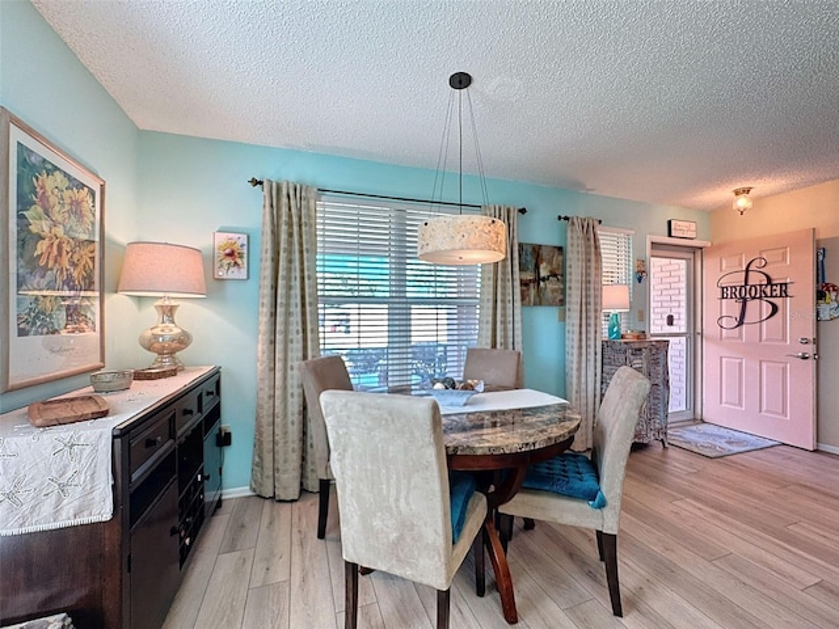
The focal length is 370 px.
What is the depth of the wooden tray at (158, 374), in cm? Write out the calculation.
Opposite edges: (133, 374), (177, 372)
Actual size ≈ 23.2 cm
Size in pixels = √((177 − 133)² + (374 − 372)²) = 44 px
Distance from the camera = focal length × actual size / size in pixels = 370 × 23.2 / 44 = 195.1 cm
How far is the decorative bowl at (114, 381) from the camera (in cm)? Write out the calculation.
Opposite edges: (90, 380), (133, 379)
Actual size ≈ 18.6 cm
Size in pixels = √((133 − 90)² + (380 − 379)²) = 43 px
Distance from the camera = focal length × actual size / size in pixels = 370 × 18.6 / 43 = 160.0 cm
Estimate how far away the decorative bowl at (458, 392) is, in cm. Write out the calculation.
Opposite edges: (432, 392), (483, 390)
Actual size ≈ 26.7 cm
Size in pixels = √((483 − 432)² + (392 − 390)²) = 51 px
Distance from the camera = focal length × actual size / size in pixels = 370 × 26.7 / 51 = 193.7 cm
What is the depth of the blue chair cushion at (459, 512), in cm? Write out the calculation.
Opposite edges: (454, 471), (456, 543)
Actual size ≈ 29.3 cm
Size in pixels = √((456 − 454)² + (543 − 471)²) = 72 px
Distance from the camera = focal length × actual size / size in pixels = 370 × 29.3 / 72 = 150.6 cm
